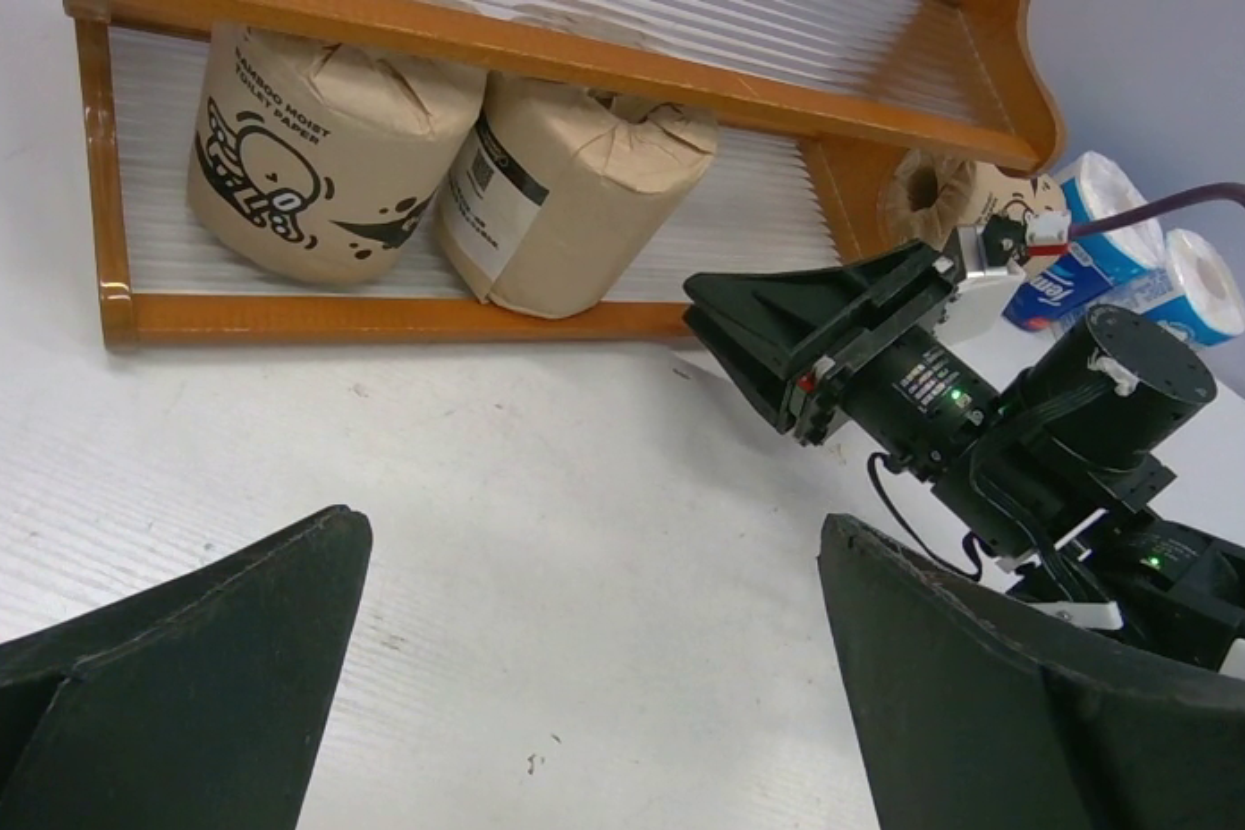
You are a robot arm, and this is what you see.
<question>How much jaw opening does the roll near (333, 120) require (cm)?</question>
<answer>9.9 cm</answer>
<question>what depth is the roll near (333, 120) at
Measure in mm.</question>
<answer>270 mm</answer>
